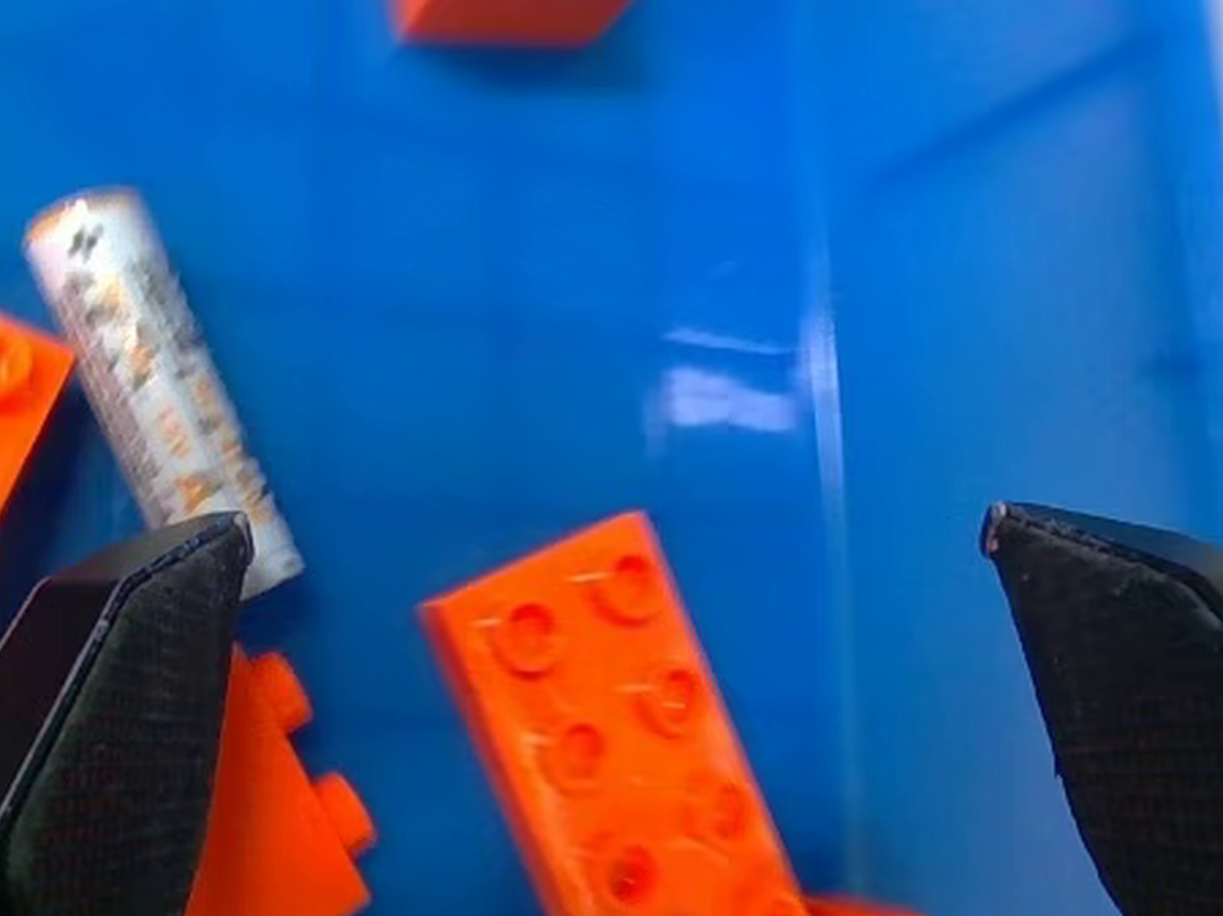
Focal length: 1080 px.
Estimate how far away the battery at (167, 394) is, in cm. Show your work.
Real span ≈ 1.3 cm
Edges: (101, 423), (216, 373)
Span in pixels = √((216 - 101)² + (423 - 373)²) = 125 px
Depth = focal length · real span / span in pixels = 1080 · 1.3 / 125 = 11.2 cm
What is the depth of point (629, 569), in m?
0.13
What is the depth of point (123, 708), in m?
0.07
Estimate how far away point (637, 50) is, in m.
0.16
